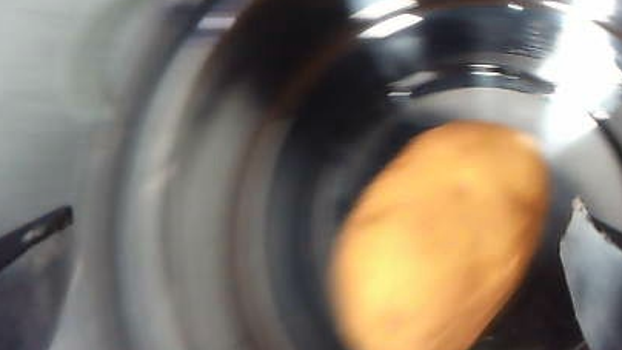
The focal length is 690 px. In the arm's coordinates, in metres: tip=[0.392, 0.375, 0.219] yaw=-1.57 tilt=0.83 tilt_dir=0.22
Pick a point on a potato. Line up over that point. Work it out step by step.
Potato: at (441, 245)
Spot straight below the gripper: (390, 301)
Error right in the picture: about 0.017 m
Error up in the picture: about 0.016 m
Picture right, in the arm's axes = (cos(yaw), sin(yaw)) = (cos(-1.57), sin(-1.57)) = (0.001, -1.000)
Picture up, in the arm's axes = (-sin(yaw), cos(yaw)) = (1.000, 0.001)
Move = error right * picture right + error up * picture up = 0.017 * (0.001, -1.000) + 0.016 * (1.000, 0.001) = (0.016, -0.017) m
Target = tip + move = (0.392, 0.375) + (0.016, -0.017) = (0.408, 0.358) m
Length of the move = sqrt(0.016^2 + (-0.017)^2) = 0.023 m
Lined up before moving (within 0.02 m)? 0.023 >= 0.02, so no
